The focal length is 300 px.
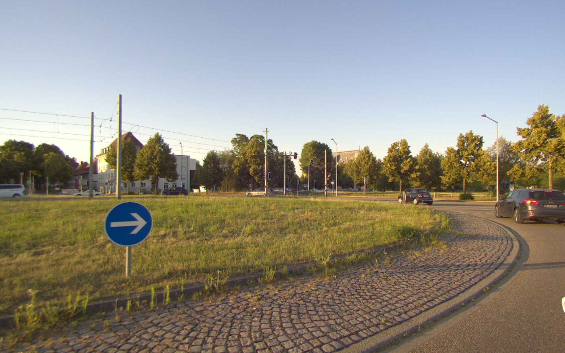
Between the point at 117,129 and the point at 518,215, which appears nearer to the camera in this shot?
the point at 518,215

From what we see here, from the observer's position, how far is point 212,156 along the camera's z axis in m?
72.1

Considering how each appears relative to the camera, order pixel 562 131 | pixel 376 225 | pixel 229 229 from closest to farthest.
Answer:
1. pixel 229 229
2. pixel 376 225
3. pixel 562 131

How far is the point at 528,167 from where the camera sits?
34.0 metres

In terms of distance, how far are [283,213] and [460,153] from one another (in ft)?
124

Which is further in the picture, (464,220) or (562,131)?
(562,131)

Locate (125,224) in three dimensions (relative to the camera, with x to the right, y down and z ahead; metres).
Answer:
(-2.15, 0.63, 4.12)

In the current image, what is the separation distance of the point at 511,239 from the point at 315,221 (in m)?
5.27

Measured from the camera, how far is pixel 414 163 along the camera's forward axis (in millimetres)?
47768

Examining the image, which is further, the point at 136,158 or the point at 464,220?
the point at 136,158

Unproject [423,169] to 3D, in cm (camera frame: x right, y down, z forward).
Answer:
(2297, -114, 4871)

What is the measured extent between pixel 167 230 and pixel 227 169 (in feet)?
228

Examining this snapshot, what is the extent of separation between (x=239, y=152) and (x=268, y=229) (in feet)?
185

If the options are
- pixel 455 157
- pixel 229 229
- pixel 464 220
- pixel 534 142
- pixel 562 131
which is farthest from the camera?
pixel 455 157

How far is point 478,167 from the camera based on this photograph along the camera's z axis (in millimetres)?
40032

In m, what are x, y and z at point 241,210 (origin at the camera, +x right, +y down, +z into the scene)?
(-1.55, 1.22, 11.36)

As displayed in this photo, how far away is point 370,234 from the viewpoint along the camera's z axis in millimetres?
7271

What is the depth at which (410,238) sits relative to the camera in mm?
7276

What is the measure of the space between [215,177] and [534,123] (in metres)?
59.5

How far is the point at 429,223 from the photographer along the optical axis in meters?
9.44

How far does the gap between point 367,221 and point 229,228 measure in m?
4.37

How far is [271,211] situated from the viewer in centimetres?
1172

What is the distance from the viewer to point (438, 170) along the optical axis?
173 feet
